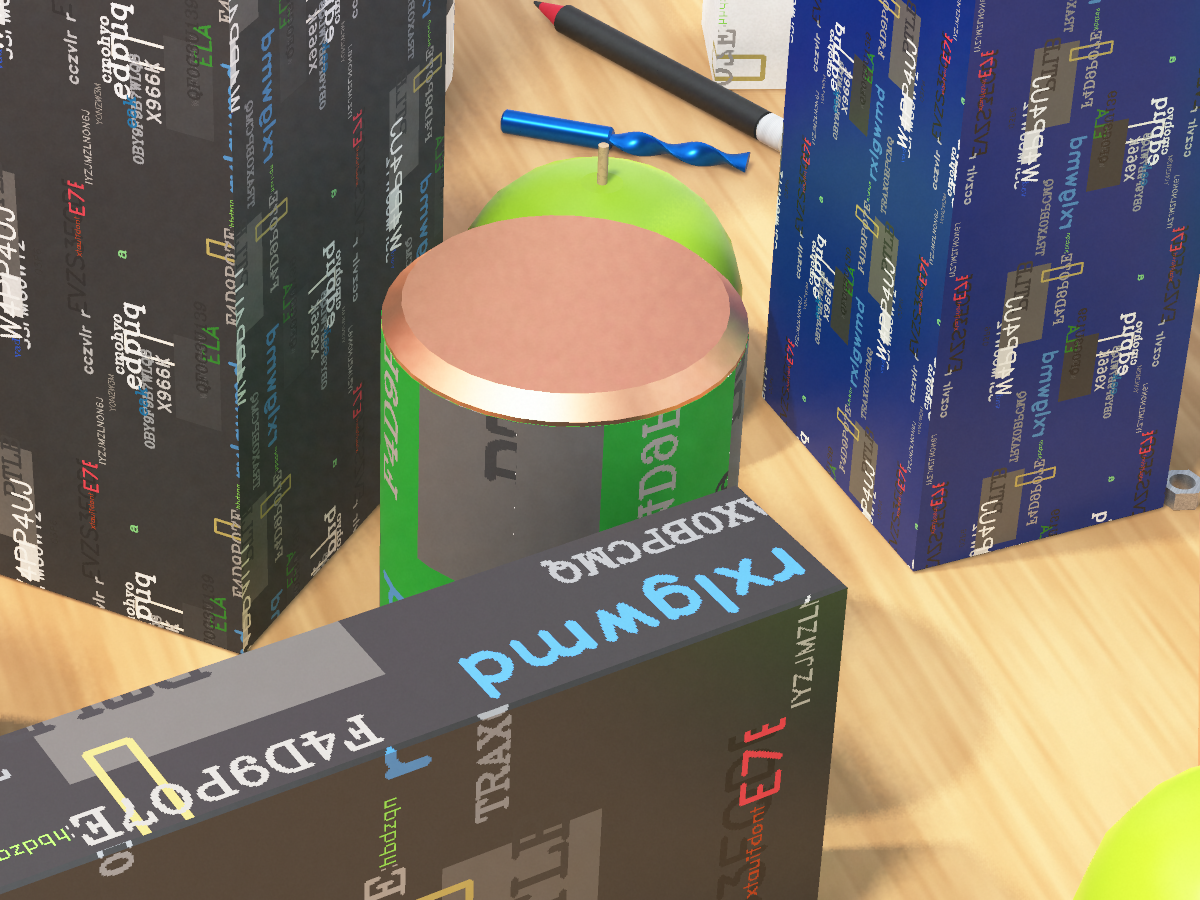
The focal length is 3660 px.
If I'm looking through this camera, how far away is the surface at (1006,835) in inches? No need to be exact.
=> Around 30 inches.
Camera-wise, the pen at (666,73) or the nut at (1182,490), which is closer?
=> The nut.
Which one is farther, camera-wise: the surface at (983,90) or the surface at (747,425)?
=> The surface at (747,425).
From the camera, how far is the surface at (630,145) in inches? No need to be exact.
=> Around 39 inches.
